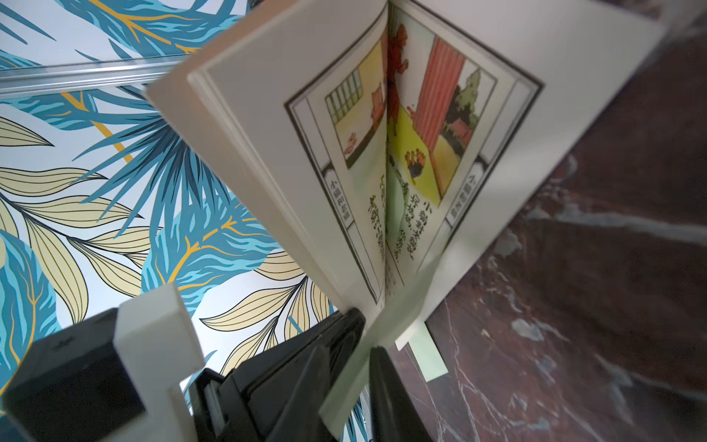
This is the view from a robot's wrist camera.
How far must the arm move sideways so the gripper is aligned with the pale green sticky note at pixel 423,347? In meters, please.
right by 0.057
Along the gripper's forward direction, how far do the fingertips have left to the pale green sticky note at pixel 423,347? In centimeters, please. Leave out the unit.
6.6
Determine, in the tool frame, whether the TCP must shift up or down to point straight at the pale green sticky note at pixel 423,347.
down
